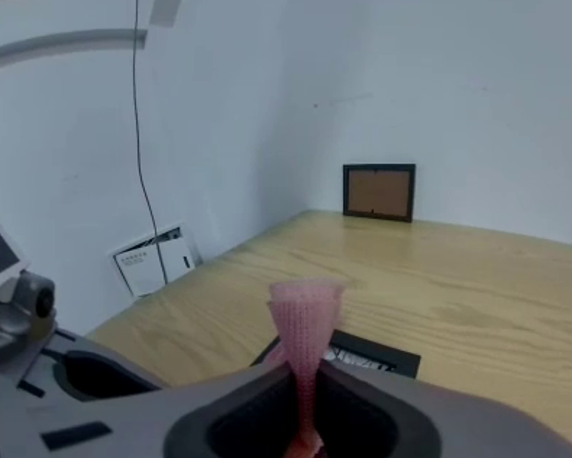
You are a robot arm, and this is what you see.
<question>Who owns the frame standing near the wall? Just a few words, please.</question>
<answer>Can't tell from the photo.</answer>
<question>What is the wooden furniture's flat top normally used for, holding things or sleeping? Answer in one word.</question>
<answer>Holding</answer>
<question>distance point (186,357) and the pink cloth at (304,313)
Report lengths in inches.</question>
<answer>6.1</answer>
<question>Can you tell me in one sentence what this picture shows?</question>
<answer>A robot gripper holds a piece of pink mesh-like fabric over a light wooden table, with a dark frame lying on the table and another standing near a white wall.</answer>
